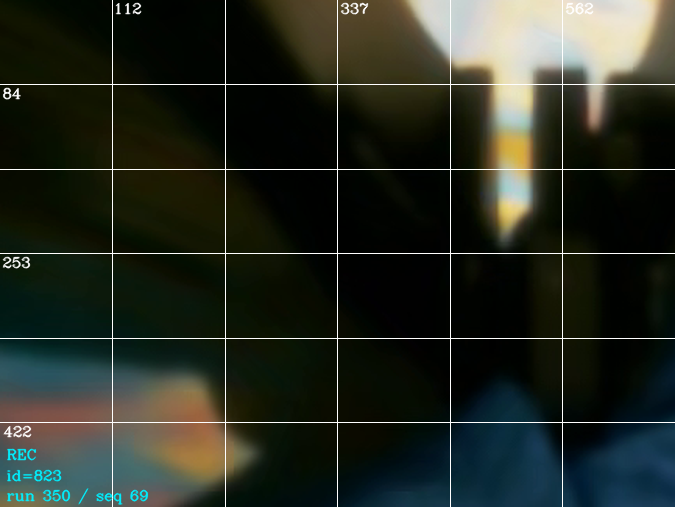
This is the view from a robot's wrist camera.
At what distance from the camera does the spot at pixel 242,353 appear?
107 millimetres
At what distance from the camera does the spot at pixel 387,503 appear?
100 millimetres
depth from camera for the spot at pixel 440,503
100 millimetres
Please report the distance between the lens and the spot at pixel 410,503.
100 millimetres
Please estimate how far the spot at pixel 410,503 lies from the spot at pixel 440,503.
4 millimetres
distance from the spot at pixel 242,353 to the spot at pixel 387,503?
25 millimetres
